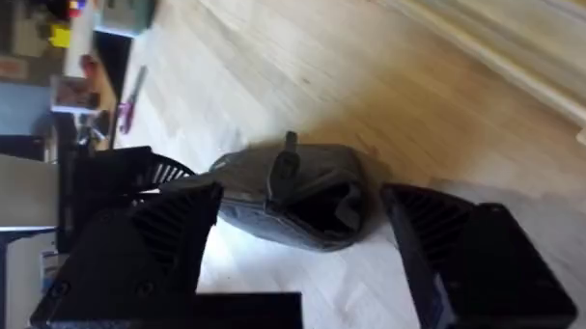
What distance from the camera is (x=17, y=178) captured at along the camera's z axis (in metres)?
0.285

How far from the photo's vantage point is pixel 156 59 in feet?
2.227

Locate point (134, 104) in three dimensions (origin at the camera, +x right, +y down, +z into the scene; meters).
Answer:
(-0.358, -0.136, 0.803)

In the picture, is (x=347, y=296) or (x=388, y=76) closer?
(x=388, y=76)

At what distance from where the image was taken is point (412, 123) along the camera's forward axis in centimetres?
23.9

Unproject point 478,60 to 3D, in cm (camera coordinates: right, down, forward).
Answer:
(10.9, -6.1, 20.5)

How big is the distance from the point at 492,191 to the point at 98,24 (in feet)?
2.480

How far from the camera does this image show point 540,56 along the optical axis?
17.7 centimetres

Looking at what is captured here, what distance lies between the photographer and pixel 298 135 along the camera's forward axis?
0.335 metres

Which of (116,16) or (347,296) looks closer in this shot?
(347,296)

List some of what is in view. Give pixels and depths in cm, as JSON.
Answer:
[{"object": "bag", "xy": [293, 191], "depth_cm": 22.8}]

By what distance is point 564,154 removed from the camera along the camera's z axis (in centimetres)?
17.3

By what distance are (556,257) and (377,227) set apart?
0.365 feet

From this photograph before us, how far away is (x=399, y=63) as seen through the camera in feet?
0.812

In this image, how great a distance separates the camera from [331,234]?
0.783 ft

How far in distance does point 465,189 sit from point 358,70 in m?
0.122

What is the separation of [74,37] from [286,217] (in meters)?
2.638

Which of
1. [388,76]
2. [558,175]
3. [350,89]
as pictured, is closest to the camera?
[558,175]
